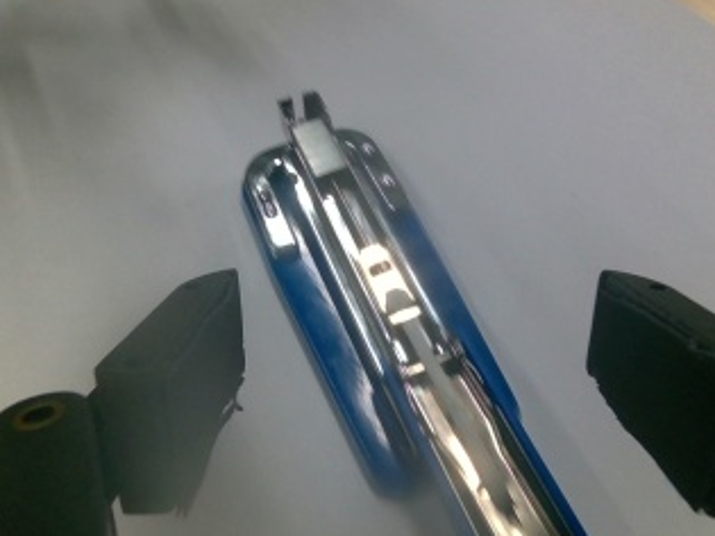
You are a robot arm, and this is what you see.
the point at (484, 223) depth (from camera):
19.1 cm
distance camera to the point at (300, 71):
24.0 cm
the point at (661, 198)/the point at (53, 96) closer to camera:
the point at (661, 198)
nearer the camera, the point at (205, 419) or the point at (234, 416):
the point at (205, 419)
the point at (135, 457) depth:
6.6 cm
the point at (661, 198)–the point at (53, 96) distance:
27.3 cm
